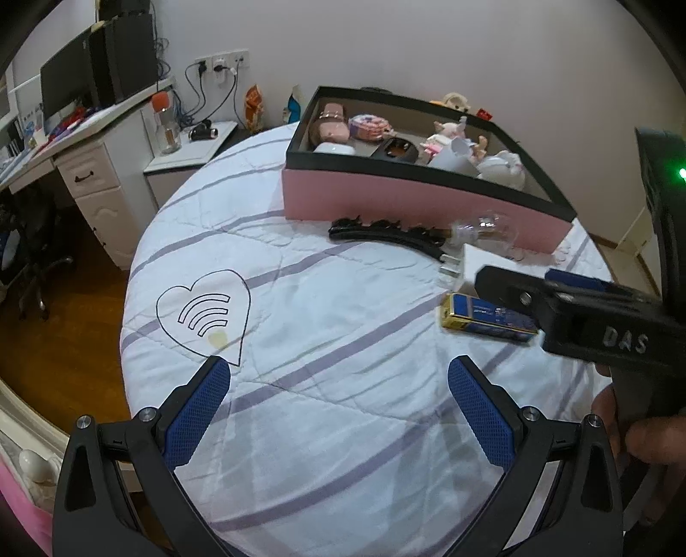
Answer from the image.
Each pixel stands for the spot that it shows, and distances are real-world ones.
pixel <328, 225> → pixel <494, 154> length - 31 cm
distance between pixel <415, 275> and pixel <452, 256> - 4 cm
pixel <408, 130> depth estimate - 34 cm
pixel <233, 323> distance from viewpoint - 15 cm
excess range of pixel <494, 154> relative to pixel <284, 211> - 11 cm
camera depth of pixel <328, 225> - 20 cm
